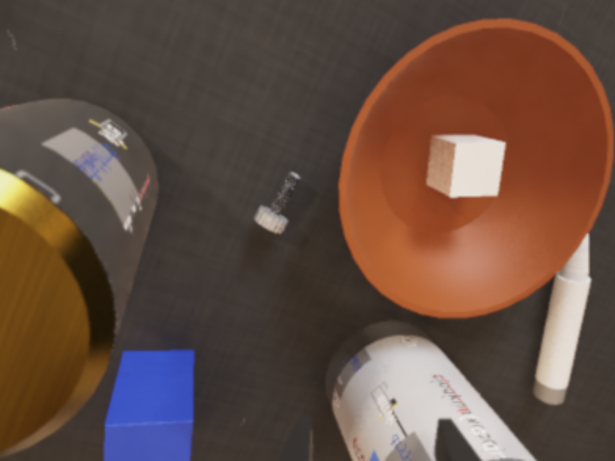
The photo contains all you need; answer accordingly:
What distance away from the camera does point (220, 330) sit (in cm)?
23.3

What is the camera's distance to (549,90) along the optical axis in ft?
0.678

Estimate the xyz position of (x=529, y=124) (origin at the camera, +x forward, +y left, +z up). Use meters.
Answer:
(0.222, -0.105, 0.050)

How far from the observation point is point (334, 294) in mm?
241

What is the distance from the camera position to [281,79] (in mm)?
202

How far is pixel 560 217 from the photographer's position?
224mm

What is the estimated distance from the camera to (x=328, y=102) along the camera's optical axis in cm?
20.9

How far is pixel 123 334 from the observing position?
0.223 meters

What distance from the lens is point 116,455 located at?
0.184 m
